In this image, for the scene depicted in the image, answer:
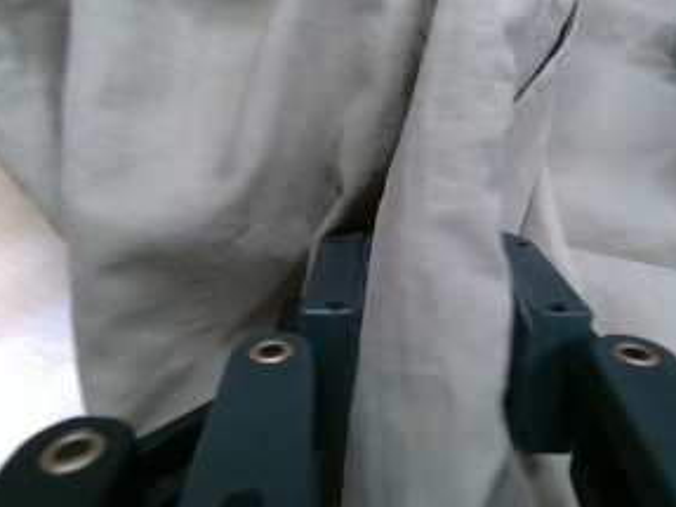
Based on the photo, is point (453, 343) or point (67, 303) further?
point (67, 303)

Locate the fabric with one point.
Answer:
[227, 137]

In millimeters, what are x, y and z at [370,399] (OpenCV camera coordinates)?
(5, 21, 74)

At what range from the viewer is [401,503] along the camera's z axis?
68 millimetres

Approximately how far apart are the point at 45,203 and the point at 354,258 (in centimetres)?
6.0

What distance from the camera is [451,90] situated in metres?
0.087

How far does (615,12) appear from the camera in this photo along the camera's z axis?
0.547ft

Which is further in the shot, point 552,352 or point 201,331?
point 201,331

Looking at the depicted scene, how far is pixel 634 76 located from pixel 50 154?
0.164 metres

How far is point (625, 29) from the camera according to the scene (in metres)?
0.164

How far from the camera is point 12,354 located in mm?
106

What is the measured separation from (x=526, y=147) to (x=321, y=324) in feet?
0.227

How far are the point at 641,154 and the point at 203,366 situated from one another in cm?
12.6

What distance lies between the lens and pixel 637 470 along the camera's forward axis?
5.3 cm

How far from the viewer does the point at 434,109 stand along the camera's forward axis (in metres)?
0.087

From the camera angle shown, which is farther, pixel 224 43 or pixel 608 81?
pixel 608 81

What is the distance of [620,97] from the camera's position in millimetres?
149

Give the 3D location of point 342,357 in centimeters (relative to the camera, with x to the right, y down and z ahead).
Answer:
(0.1, 1.5, 7.6)
